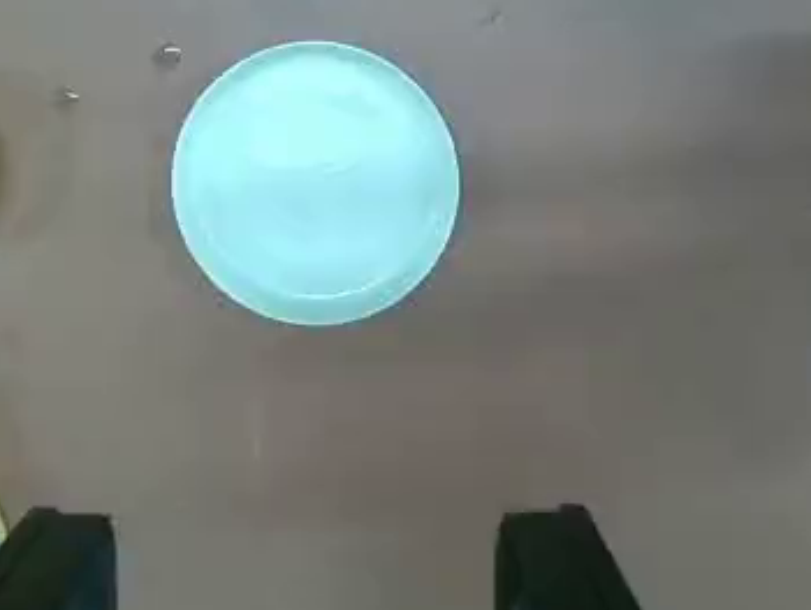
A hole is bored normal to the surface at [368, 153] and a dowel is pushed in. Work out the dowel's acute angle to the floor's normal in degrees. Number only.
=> 0
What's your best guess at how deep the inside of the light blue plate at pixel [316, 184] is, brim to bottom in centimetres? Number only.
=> 1.3
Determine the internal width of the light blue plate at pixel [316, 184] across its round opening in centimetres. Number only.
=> 17.2
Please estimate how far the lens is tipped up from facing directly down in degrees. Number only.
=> 17
